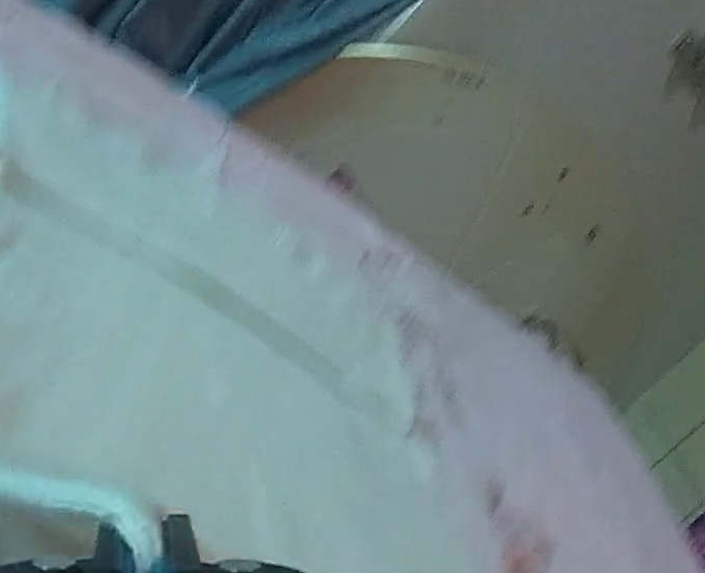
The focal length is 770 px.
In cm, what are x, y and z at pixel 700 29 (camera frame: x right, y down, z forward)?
(114.5, -80.5, 216.7)

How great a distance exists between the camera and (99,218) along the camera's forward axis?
44.5 centimetres

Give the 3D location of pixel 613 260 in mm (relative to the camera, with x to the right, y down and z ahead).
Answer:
(927, -103, 2590)

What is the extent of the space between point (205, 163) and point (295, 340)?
0.22 meters

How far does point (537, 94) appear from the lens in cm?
214.9

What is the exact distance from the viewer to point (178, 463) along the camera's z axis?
1.090 feet

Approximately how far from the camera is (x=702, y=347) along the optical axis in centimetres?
300.5

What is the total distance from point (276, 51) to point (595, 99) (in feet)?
3.32

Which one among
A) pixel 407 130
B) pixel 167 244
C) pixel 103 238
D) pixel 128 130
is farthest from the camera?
pixel 407 130

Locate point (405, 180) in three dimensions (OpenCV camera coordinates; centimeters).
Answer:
(15.7, -29.8, 218.0)

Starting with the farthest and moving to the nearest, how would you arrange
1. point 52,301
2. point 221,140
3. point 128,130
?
point 221,140
point 128,130
point 52,301

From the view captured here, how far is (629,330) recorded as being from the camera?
9.276 ft

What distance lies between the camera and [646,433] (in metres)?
3.02

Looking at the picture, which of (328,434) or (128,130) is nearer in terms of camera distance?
(328,434)

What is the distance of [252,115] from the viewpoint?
1939mm

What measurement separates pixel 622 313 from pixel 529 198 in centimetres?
72.6

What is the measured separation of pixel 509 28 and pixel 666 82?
2.043 ft

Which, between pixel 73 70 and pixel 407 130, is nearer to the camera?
pixel 73 70

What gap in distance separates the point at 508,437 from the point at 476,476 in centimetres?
15.3

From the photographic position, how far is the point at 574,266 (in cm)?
254.6

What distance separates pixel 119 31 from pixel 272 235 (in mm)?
1245

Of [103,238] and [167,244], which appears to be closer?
[103,238]

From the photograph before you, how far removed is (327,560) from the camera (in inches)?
14.45
